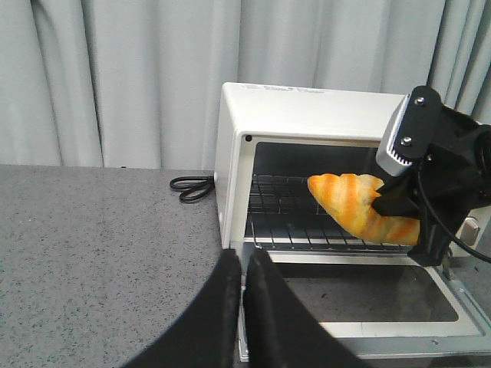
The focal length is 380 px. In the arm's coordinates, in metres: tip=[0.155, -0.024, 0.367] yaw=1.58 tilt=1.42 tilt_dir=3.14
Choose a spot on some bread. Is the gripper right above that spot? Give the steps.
Bread: pixel (347, 195)
Where the gripper would land: below the picture
Error right in the picture ≈ 0.125 m
Error up in the picture ≈ 0.252 m
Picture right, in the arm's axes = (cos(yaw), sin(yaw)) = (cos(1.58), sin(1.58)) = (-0.009, 1.000)
Picture up, in the arm's axes = (-sin(yaw), cos(yaw)) = (-1.000, -0.009)
Move = error right × picture right + error up × picture up = 0.125 × (-0.009, 1.000) + 0.252 × (-1.000, -0.009) = (-0.253, 0.123) m
New position = tip + move = (0.155, -0.024) + (-0.253, 0.123) = (-0.098, 0.099) m
Distance to move = √((-0.253)² + 0.123²) = 0.281 m
Lined up (within 0.02 m)? 0.281 ≥ 0.02, so no
